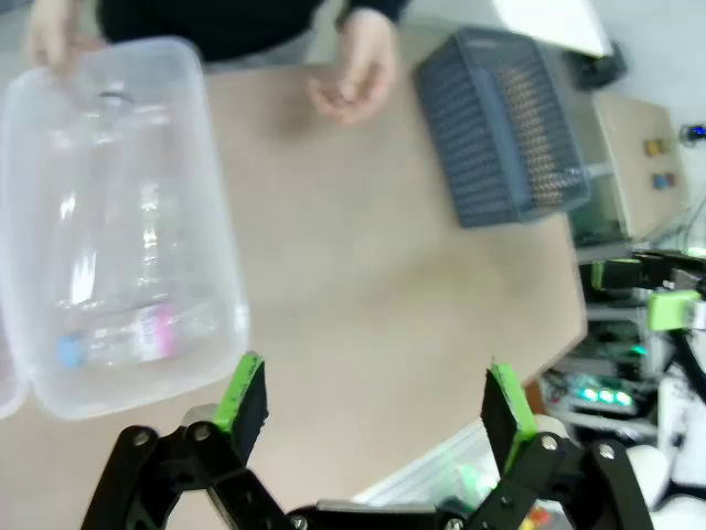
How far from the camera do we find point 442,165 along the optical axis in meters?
0.609

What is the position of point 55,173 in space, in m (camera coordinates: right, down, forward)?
(-0.340, -0.110, 0.358)

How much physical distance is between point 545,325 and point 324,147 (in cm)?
53.4

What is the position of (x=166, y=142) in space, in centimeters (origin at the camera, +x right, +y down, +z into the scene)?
(-22.2, -15.1, 42.2)

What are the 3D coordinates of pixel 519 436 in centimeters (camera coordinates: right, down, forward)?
(4.5, 4.5, 9.7)

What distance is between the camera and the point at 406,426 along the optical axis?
554 mm

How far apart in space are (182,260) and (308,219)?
16.5 cm

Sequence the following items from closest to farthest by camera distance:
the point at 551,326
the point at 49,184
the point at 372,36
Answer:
the point at 49,184 < the point at 372,36 < the point at 551,326

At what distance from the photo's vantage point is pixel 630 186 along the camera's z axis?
52.31 inches

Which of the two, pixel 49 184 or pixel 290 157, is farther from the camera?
pixel 290 157

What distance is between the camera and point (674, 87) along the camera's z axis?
2.084 metres

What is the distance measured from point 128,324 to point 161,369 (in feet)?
0.206

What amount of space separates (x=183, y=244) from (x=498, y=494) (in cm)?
42.5

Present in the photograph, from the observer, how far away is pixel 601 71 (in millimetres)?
2463

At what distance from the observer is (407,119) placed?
0.584 meters

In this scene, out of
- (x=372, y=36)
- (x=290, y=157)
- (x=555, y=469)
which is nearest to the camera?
(x=555, y=469)

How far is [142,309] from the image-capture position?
40.1 centimetres

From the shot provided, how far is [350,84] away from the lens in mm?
422

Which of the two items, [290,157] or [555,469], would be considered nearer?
[555,469]

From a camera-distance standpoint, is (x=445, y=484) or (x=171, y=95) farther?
(x=445, y=484)

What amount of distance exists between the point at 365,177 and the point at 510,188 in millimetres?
200

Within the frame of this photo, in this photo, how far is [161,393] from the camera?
1.279 ft

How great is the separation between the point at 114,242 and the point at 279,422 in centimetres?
29.0
